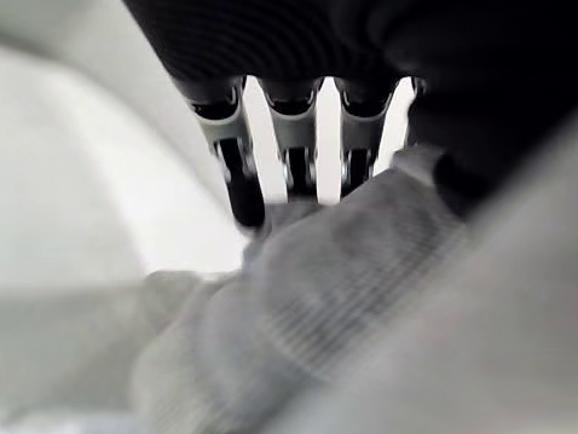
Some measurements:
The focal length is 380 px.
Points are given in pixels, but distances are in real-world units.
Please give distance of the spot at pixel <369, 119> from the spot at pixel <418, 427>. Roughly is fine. ~11 cm
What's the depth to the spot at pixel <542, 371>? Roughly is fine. ~6 cm
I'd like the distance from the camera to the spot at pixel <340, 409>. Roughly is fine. ~8 cm
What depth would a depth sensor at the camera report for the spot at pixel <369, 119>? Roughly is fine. ~14 cm
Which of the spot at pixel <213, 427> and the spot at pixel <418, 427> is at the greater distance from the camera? the spot at pixel <213, 427>
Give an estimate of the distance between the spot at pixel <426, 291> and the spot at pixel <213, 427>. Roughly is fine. ~7 cm
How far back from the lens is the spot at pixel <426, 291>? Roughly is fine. ~8 cm
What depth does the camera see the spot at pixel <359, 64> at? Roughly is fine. ~9 cm
